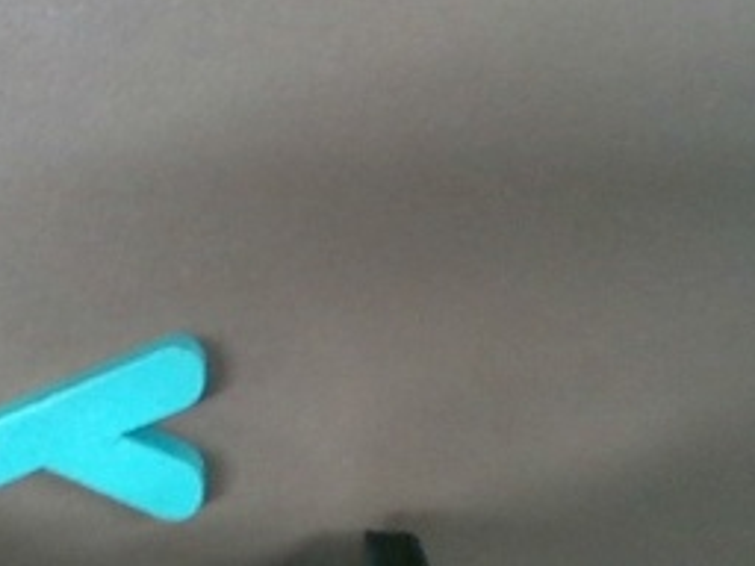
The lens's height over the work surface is 15 cm.
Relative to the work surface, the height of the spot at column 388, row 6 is 0 cm.
